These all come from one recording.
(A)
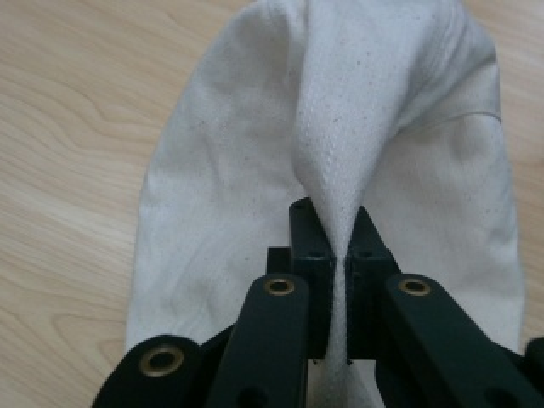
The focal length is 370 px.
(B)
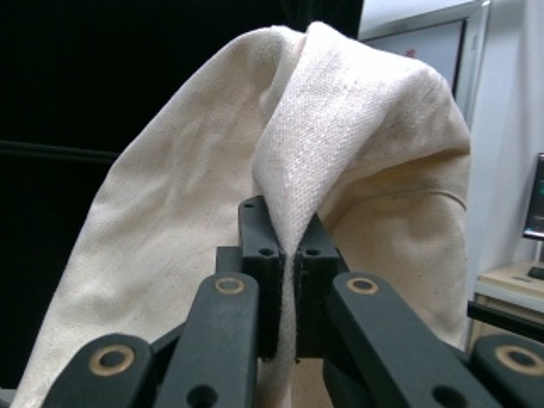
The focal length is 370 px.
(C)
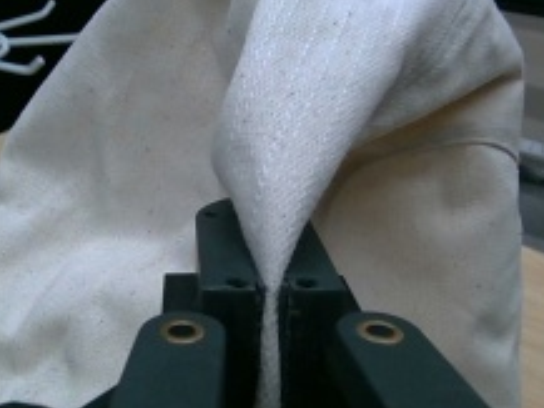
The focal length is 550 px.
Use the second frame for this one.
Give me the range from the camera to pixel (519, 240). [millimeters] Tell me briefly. Maybe 1600 mm.
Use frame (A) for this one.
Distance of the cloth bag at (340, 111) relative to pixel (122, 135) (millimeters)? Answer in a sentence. I get 184 mm.
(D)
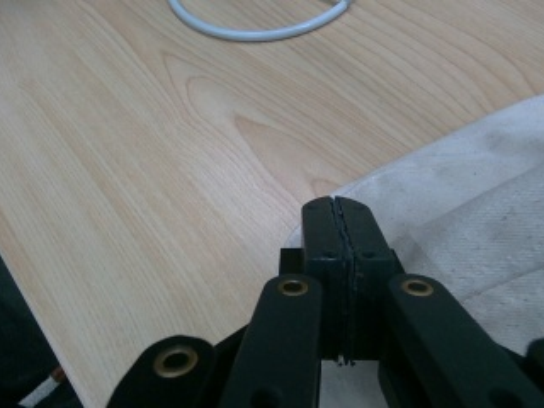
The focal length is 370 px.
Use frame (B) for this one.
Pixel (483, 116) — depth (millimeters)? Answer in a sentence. Its depth is about 1390 mm.
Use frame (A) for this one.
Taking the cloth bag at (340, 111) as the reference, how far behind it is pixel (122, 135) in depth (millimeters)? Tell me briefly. 143 mm.
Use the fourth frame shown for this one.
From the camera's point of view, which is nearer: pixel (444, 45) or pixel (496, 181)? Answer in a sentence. Pixel (496, 181) is in front.
